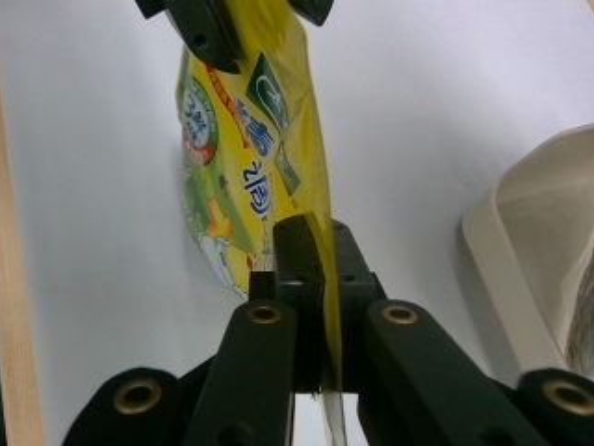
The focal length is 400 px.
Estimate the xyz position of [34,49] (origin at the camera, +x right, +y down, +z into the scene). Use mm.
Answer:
(-194, -128, 284)

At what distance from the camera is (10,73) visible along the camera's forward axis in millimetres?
275

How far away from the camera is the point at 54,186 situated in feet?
0.839

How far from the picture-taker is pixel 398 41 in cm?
33.7

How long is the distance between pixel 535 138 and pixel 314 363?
31.9 cm

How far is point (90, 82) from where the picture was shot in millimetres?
283

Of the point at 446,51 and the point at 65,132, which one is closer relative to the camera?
the point at 65,132

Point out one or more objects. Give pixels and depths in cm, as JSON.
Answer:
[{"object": "yellow pouch", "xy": [251, 168], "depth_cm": 14.0}]

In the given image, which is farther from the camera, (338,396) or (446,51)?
(446,51)

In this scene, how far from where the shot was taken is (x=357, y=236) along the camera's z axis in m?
0.278

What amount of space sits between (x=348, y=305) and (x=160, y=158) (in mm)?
229

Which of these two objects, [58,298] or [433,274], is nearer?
[58,298]

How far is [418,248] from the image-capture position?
0.282 metres

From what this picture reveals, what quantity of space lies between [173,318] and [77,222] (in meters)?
0.089

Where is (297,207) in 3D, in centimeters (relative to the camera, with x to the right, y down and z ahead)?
(0.0, -0.4, 10.5)

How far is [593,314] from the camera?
0.187 m

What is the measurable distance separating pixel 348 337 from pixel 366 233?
20.4 cm

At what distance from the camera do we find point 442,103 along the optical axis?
1.062 ft
